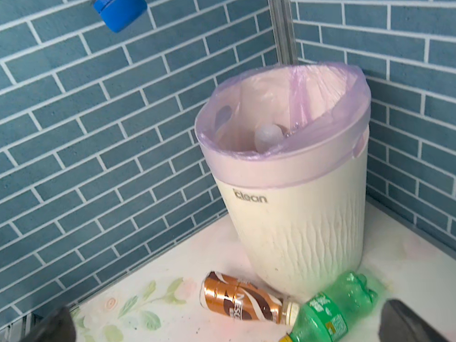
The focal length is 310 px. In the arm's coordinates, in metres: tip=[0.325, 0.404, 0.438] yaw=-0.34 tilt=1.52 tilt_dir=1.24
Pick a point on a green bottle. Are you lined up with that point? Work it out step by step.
Green bottle: pixel (339, 305)
Spot straight below the gripper: below the picture
Error right in the picture ~ 0.096 m
Error up in the picture ~ 0.226 m
Picture right, in the arm's axes = (cos(yaw), sin(yaw)) = (cos(-0.34), sin(-0.34)) = (0.943, -0.333)
Picture up, in the arm's axes = (-sin(yaw), cos(yaw)) = (0.333, 0.943)
Move = error right * picture right + error up * picture up = 0.096 * (0.943, -0.333) + 0.226 * (0.333, 0.943) = (0.166, 0.181) m
New position = tip + move = (0.325, 0.404) + (0.166, 0.181) = (0.491, 0.585) m
Length of the move = sqrt(0.166**2 + 0.181**2) = 0.246 m
Lined up (within 0.02 m)? 0.246 >= 0.02, so no
